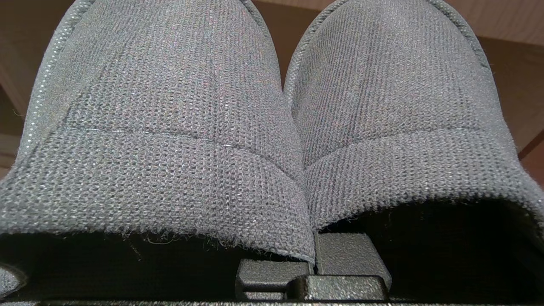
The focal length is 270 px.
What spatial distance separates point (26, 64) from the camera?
0.657 metres
